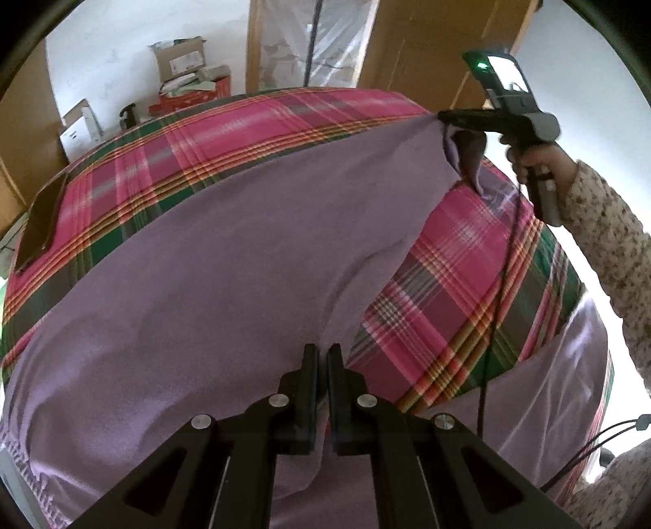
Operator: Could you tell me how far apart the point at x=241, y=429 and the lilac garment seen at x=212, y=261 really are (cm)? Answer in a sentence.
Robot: The straight-line distance between the point at x=241, y=429 and the lilac garment seen at x=212, y=261 is 12.3 cm.
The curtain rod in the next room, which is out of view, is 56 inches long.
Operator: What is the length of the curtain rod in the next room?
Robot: The curtain rod is 56 inches long.
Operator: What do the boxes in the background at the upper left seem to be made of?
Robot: The brown ones look like they are made of cardboard.
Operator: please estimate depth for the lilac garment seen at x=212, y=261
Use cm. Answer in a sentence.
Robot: The z-distance from the camera to the lilac garment seen at x=212, y=261 is 15.7 cm.
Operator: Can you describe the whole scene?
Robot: A plain purple cloth lies spread across a bed-like surface with a pink and green plaid cover, and two black gripper jaws reach in from the bottom. On the right, an arm in a patterned sleeve holds a black handheld device with a lit screen. Boxes and a wooden door are visible in the background.
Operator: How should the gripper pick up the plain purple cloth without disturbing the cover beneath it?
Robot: Pinch just a fold or edge of the purple cloth and lift it gently, keeping the jaws from catching the cover below.
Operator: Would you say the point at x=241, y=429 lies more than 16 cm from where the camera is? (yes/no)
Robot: no
